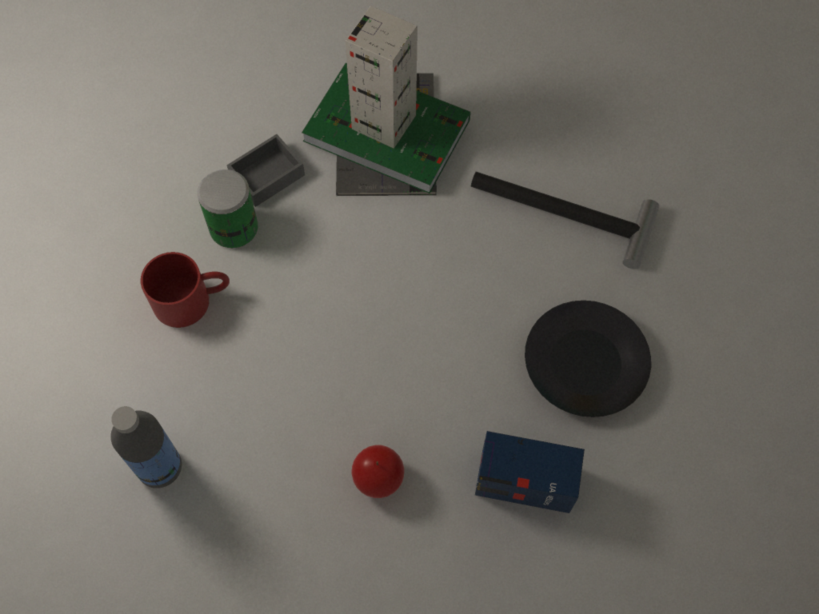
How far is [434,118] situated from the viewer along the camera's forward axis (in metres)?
1.626

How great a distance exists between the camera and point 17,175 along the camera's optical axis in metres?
1.617

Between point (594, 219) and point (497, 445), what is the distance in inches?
16.22

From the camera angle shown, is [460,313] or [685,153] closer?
[460,313]

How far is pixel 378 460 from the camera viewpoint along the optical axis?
1.358m

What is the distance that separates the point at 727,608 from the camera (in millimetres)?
1343

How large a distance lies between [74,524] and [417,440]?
472mm

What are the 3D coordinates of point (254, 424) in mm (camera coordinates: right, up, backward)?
(-215, -164, -1445)

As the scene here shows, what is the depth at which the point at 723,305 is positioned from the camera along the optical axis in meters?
1.529

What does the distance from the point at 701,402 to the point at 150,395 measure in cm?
77.5

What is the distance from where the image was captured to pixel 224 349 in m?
1.494

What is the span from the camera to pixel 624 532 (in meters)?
1.384

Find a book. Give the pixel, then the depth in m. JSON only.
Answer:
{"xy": [411, 150], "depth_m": 1.601}

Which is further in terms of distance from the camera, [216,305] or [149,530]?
[216,305]

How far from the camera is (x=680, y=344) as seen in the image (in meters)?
1.502

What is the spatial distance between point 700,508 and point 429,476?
0.366 meters

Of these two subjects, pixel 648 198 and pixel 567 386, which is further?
pixel 648 198

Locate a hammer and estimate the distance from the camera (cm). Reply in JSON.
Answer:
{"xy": [581, 214], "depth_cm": 156.6}

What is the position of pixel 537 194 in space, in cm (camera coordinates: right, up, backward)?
(19.4, 17.1, -157.9)
